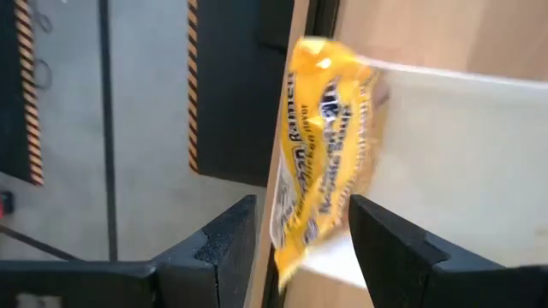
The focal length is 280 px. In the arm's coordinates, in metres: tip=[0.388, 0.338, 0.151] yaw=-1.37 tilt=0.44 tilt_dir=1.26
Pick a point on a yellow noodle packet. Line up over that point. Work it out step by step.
Yellow noodle packet: at (321, 147)
Spot straight below the gripper: (325, 183)
Offset right in the picture: about -0.002 m
Offset up in the picture: about 0.019 m
Picture right, in the arm's axes = (cos(yaw), sin(yaw)) = (cos(-1.37), sin(-1.37)) = (0.199, -0.980)
Picture up, in the arm's axes = (-sin(yaw), cos(yaw)) = (0.980, 0.199)
Move = offset right * picture right + offset up * picture up = -0.002 * (0.199, -0.980) + 0.019 * (0.980, 0.199) = (0.018, 0.006) m
Goal = tip + move = (0.388, 0.338) + (0.018, 0.006) = (0.406, 0.344) m
Length of the move = sqrt(0.018^2 + 0.006^2) = 0.019 m
Lined up to begin with (within 0.02 m)? 0.019 < 0.02, so yes
